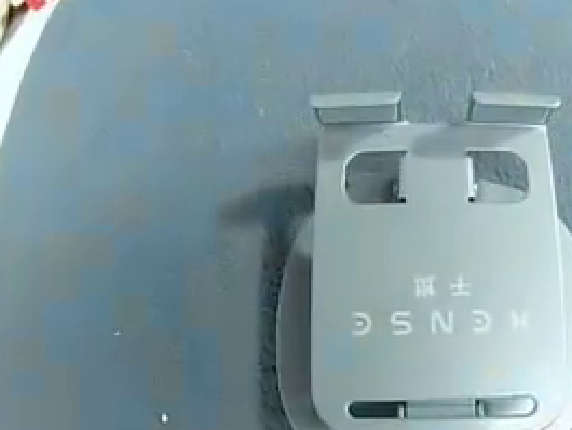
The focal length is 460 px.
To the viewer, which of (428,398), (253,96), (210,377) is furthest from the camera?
(253,96)

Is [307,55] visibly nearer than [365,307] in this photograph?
No

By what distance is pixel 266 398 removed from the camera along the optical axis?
115mm

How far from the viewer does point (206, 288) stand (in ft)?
0.427

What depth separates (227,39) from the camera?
162 millimetres

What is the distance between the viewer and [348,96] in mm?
101

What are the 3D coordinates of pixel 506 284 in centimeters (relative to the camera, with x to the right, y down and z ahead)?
(4.8, 1.4, 9.1)

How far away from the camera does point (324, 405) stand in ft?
0.307

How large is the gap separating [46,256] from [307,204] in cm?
10.1

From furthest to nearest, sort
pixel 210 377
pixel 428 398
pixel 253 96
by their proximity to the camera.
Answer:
pixel 253 96 → pixel 210 377 → pixel 428 398

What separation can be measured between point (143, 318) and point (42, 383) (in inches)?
2.06

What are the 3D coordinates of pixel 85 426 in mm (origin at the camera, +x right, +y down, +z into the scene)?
(-71, 62, 129)

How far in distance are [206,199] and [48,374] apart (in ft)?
0.271

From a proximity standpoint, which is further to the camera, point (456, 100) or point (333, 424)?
point (456, 100)

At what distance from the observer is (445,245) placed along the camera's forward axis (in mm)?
98

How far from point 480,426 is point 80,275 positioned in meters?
0.132

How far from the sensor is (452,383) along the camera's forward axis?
8.7cm

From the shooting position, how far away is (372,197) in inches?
4.59

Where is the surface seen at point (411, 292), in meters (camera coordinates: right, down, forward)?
(0.027, 0.017, 0.096)

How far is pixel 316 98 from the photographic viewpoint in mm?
103

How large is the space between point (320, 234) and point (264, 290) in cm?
2.8

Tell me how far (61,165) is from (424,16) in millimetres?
143

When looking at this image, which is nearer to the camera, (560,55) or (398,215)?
(398,215)
